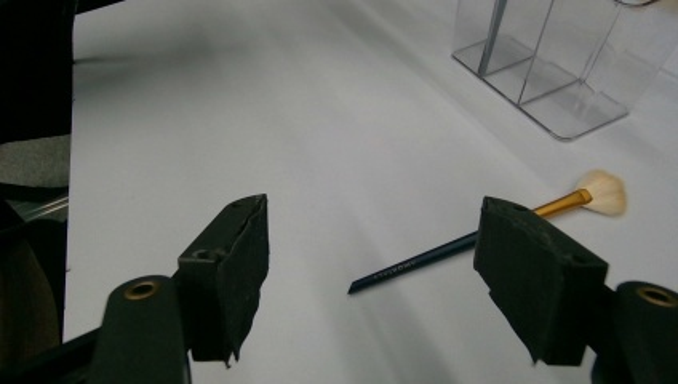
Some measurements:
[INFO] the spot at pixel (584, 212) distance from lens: 0.192 metres
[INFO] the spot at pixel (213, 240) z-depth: 0.073 metres
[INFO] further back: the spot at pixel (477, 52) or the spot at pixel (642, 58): The spot at pixel (477, 52)
